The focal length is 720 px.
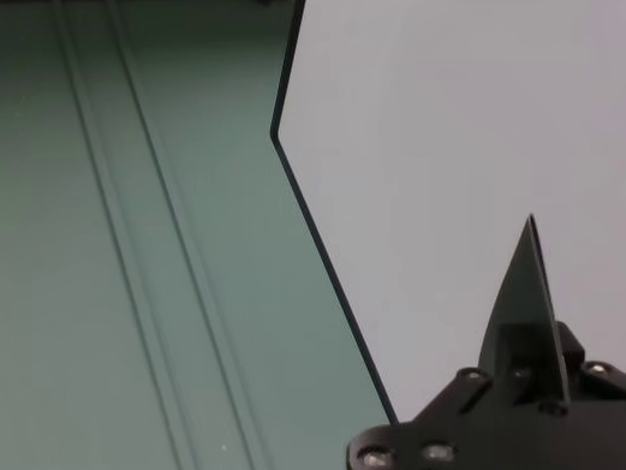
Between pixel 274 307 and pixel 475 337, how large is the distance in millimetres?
985

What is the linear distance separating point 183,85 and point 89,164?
34.2 centimetres

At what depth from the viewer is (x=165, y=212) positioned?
1538 mm

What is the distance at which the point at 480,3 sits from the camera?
16.20 inches

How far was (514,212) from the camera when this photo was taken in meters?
0.411

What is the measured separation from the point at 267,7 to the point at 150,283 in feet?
3.325

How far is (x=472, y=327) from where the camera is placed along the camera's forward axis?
18.58 inches

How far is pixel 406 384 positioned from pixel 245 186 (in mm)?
1096

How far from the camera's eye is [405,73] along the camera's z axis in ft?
1.644

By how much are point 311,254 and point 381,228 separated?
0.970 metres

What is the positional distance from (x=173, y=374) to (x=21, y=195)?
50.7cm

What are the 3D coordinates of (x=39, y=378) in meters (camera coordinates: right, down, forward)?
(-0.460, 0.240, 1.265)

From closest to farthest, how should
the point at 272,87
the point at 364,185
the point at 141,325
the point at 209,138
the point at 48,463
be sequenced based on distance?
1. the point at 364,185
2. the point at 48,463
3. the point at 141,325
4. the point at 209,138
5. the point at 272,87

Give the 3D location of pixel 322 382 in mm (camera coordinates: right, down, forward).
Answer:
(18, 273, 1351)

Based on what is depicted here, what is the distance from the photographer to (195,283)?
143.6 centimetres

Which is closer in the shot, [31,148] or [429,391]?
[429,391]

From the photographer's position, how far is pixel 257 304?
1.434 meters

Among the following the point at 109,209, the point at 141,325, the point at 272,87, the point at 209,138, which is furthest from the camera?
the point at 272,87

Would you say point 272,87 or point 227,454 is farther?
point 272,87

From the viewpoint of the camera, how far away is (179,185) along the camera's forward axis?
159.1cm

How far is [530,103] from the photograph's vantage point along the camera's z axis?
0.384m

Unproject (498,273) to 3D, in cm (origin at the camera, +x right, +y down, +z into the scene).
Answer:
(11.2, 2.3, 43.6)
